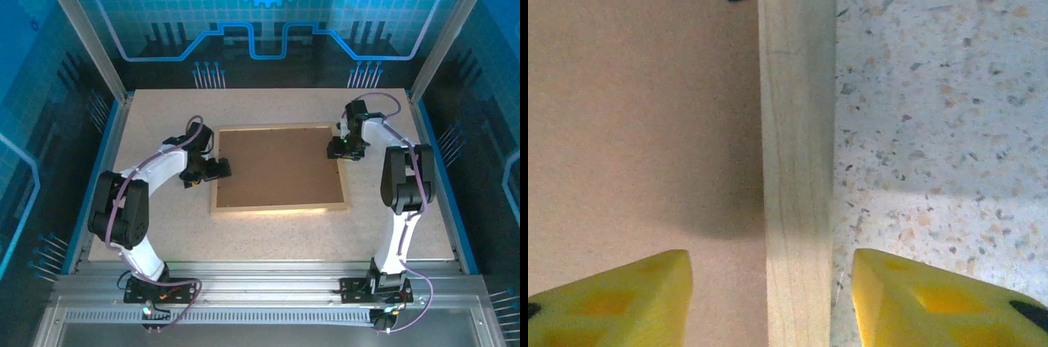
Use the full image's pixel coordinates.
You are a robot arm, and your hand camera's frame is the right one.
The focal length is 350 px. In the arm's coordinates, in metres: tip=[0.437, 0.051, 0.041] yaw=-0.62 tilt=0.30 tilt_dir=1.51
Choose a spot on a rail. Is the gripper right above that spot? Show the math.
Rail: pixel (797, 98)
Going straight down, the gripper lands at: (775, 246)
Offset right in the picture ≈ 0.006 m
Offset up in the picture ≈ 0.045 m
Picture right, in the arm's axes = (cos(yaw), sin(yaw)) = (cos(-0.62), sin(-0.62)) = (0.814, -0.581)
Picture up, in the arm's axes = (-sin(yaw), cos(yaw)) = (0.581, 0.814)
Move = offset right × picture right + offset up × picture up = 0.006 × (0.814, -0.581) + 0.045 × (0.581, 0.814) = (0.031, 0.033) m
Target = tip + move = (0.437, 0.051) + (0.031, 0.033) = (0.468, 0.084) m
Length of the move = √(0.031² + 0.033²) = 0.045 m
Lined up (within 0.02 m)? 0.045 ≥ 0.02, so no
